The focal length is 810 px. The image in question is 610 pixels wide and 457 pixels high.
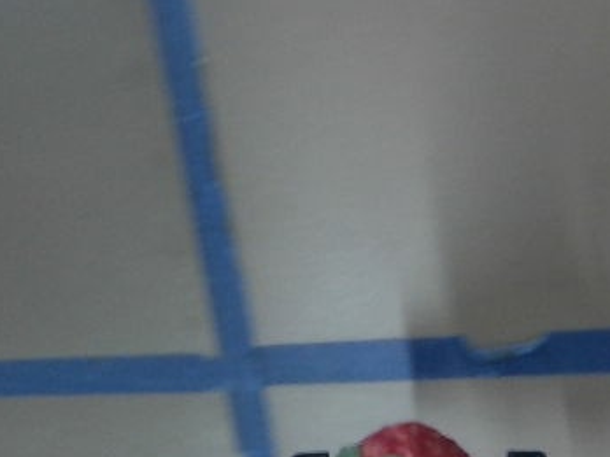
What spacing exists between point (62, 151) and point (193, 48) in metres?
0.042

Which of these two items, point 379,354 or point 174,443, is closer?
point 379,354

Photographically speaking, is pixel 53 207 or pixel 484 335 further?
pixel 53 207

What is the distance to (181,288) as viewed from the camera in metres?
0.193

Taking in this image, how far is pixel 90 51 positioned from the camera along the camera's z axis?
0.613 feet

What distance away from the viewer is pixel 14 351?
211 millimetres

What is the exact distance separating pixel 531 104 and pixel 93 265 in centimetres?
10.9

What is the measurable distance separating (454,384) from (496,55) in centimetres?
7.1

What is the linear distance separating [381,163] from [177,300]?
0.195ft

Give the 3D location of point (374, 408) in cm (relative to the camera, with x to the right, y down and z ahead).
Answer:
(1.6, 4.1, 18.5)

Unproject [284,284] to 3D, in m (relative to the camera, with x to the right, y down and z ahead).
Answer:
(-0.004, 0.013, 0.185)

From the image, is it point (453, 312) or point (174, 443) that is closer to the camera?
point (453, 312)

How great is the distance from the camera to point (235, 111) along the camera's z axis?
179mm

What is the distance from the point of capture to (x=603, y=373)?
16.7 cm

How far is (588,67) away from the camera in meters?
0.155

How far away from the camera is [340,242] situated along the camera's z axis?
17.9 centimetres

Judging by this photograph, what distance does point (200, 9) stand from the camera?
0.177 m

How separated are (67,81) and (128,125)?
1.8 centimetres

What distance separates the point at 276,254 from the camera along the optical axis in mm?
184

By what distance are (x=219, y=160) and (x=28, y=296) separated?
63mm

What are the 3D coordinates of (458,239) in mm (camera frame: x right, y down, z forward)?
(32, 2, 170)
